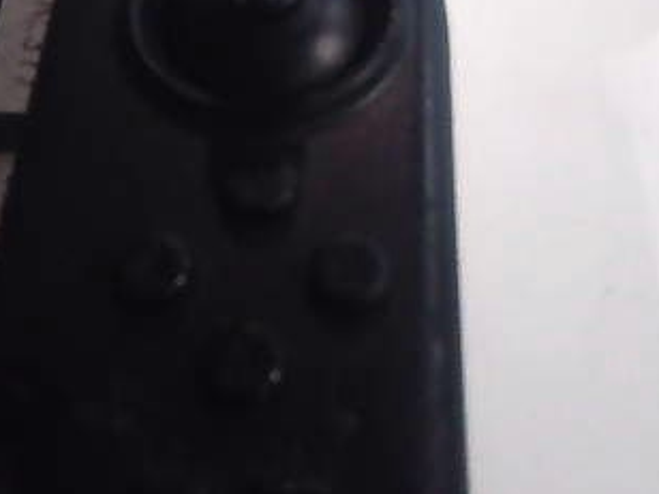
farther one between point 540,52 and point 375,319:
point 540,52
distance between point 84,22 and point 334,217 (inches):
1.5
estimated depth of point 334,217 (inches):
3.6
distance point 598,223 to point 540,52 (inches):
1.2
